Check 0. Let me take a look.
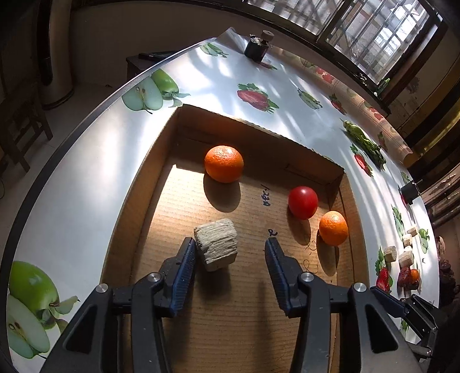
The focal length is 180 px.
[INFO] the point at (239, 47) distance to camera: 408 millimetres
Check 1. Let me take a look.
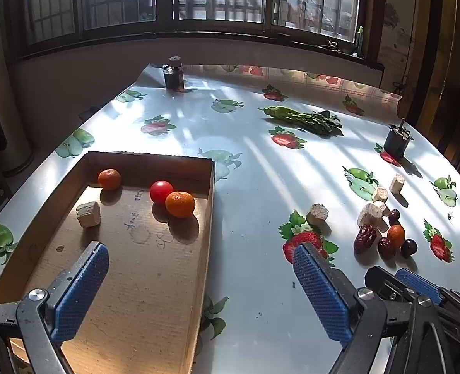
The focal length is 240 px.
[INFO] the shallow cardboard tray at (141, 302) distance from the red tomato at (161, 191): 137 millimetres
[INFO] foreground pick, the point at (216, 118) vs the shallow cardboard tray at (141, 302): the shallow cardboard tray at (141, 302)
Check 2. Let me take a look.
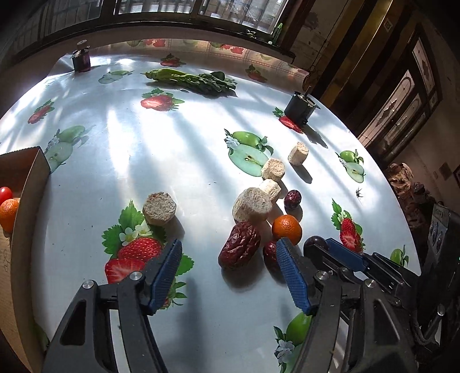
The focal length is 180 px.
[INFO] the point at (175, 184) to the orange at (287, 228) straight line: 115 millimetres
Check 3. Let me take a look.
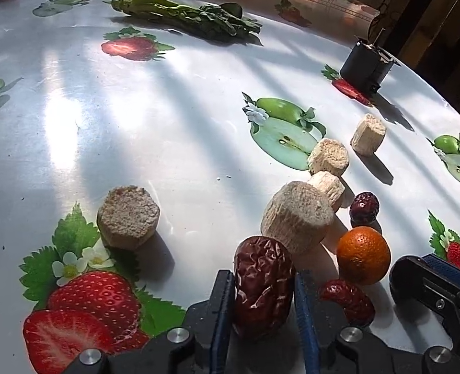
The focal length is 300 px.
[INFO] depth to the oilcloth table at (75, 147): 158 millimetres
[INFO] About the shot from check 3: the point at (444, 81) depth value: 1084 millimetres
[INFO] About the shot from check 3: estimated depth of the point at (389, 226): 187 millimetres
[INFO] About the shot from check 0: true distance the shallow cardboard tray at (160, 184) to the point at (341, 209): 191 millimetres
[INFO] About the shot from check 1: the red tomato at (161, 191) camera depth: 282 millimetres
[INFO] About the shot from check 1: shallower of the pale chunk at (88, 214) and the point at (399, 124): the pale chunk at (88, 214)
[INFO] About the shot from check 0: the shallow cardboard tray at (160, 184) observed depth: 142 millimetres
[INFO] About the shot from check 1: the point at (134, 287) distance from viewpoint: 208 millimetres
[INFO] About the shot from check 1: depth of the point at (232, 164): 378 millimetres
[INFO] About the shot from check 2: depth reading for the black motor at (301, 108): 321 millimetres
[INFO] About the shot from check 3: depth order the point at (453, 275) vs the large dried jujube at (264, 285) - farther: the point at (453, 275)
